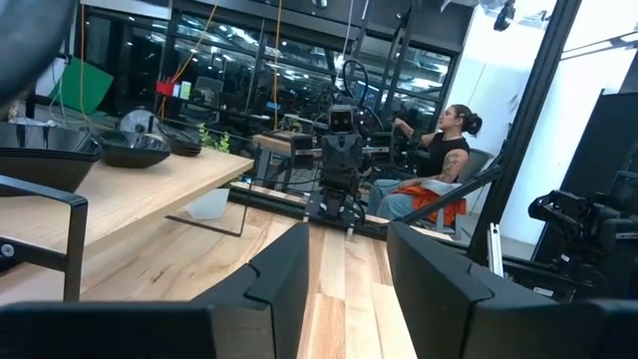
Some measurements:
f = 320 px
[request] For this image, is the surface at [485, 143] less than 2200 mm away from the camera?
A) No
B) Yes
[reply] A
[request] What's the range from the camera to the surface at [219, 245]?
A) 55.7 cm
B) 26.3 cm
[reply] A
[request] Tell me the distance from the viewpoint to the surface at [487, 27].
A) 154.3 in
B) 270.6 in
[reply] A
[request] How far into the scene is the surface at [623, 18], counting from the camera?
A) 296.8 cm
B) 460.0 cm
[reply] A
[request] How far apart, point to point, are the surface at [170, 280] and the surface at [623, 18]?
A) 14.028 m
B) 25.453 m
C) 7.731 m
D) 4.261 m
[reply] D
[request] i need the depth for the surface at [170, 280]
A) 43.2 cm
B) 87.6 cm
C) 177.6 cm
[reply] A
